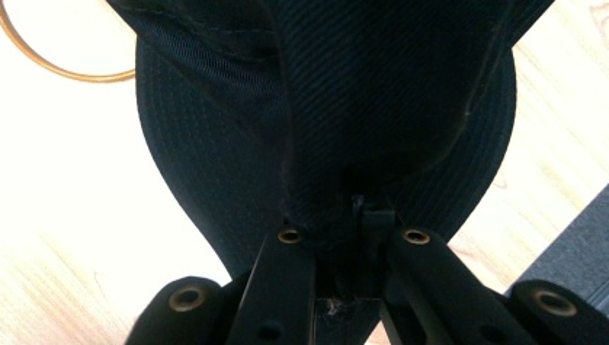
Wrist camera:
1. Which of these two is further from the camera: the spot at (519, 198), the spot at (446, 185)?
the spot at (519, 198)
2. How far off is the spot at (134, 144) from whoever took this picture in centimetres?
~24.9 centimetres
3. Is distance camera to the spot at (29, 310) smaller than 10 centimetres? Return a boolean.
false
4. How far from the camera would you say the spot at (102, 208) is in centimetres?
~24.6 centimetres
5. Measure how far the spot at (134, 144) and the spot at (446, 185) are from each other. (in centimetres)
~22.7 centimetres
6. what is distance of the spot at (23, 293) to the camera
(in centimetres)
~24.2 centimetres
